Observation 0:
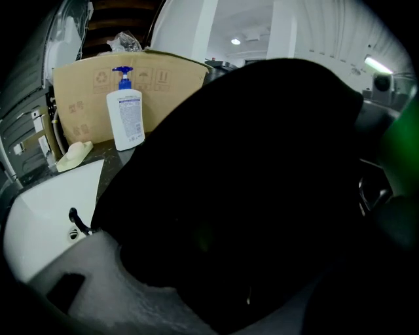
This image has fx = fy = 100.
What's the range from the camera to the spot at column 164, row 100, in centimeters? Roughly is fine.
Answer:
29
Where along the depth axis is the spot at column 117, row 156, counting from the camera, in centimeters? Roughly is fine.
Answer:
18
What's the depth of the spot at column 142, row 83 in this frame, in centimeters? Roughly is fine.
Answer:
21
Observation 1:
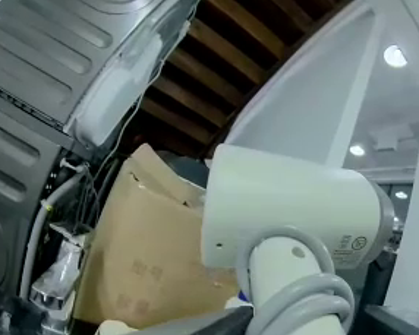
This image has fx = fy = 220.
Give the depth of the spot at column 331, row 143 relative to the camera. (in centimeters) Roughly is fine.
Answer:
83
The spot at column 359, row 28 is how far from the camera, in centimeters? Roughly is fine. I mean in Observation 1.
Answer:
117
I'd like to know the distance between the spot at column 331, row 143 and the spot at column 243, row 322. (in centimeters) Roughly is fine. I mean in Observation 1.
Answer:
90
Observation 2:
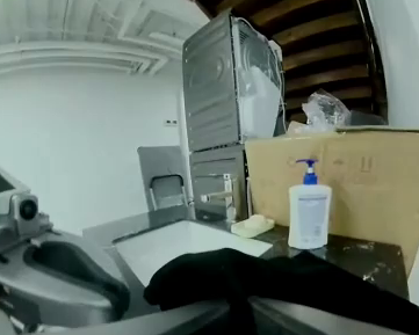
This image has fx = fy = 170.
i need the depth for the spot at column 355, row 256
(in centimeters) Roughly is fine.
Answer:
25
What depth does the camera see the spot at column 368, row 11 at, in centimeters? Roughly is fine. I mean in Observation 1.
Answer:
119
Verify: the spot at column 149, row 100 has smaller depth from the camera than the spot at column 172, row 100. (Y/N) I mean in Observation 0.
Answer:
Y
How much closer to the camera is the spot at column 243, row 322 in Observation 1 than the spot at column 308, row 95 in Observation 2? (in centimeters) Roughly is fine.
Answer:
188
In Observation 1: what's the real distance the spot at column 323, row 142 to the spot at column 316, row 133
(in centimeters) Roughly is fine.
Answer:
10
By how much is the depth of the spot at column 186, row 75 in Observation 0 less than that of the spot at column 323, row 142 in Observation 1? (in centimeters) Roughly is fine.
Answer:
63
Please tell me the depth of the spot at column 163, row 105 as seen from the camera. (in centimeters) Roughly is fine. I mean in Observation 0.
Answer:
29
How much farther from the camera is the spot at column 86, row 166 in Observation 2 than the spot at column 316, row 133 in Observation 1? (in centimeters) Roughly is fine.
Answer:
104
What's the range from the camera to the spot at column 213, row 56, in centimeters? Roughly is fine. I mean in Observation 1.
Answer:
180
